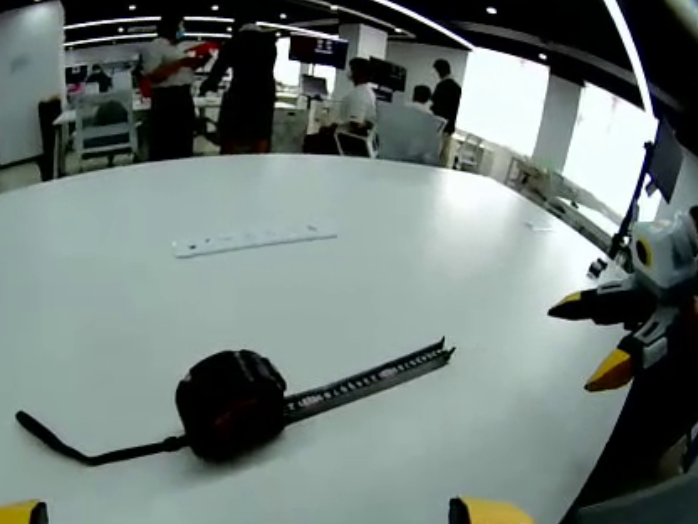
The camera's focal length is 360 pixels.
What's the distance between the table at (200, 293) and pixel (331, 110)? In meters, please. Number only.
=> 3.82
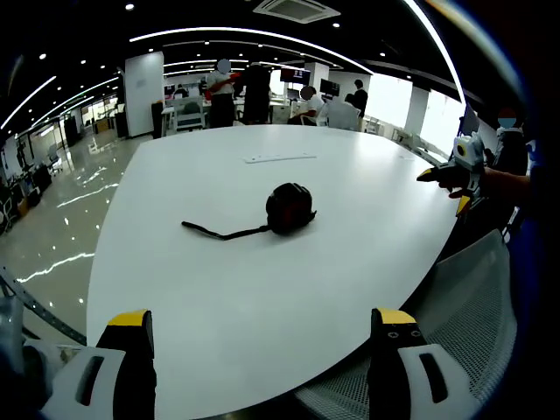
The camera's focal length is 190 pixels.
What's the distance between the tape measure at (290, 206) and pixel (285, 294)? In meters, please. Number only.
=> 0.15
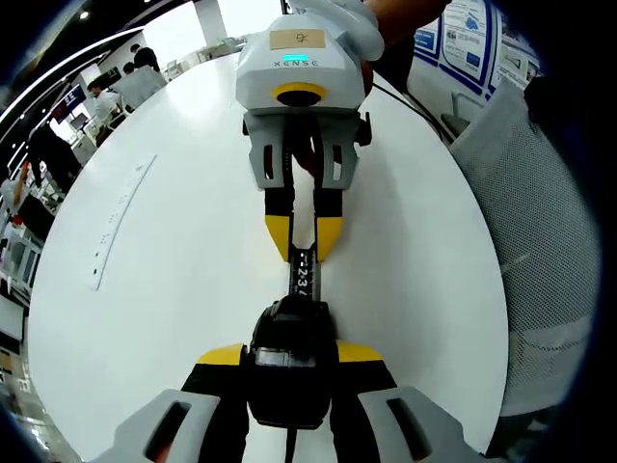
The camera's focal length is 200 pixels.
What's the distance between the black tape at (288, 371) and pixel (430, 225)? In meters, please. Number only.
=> 0.22
